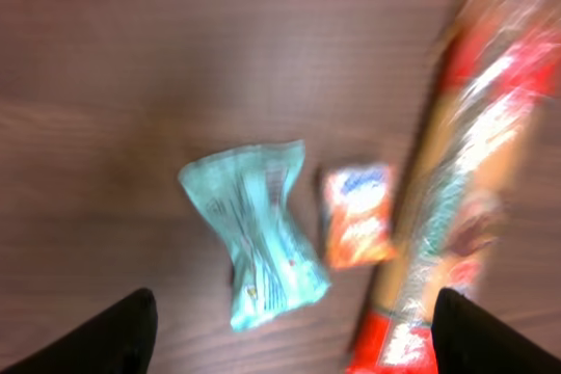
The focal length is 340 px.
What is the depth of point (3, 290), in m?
0.238
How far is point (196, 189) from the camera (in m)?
0.235
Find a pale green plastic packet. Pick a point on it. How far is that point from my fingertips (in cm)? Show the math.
Where the fingertips would meet: at (286, 307), depth ≈ 9.5 cm
Pale green plastic packet: at (239, 181), depth ≈ 23.4 cm
Forward = object depth - fingertip depth = 23.4 - 9.5 = 13.9 cm
Right of the fingertips ≈ -3.4 cm
Down from the fingertips ≈ -3.8 cm
Straight-line distance = sqrt(forward^2 + right^2 + down^2) = sqrt(13.9^2 + (-3.4)^2 + (-3.8)^2) = 14.8 cm
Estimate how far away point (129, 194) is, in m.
0.237
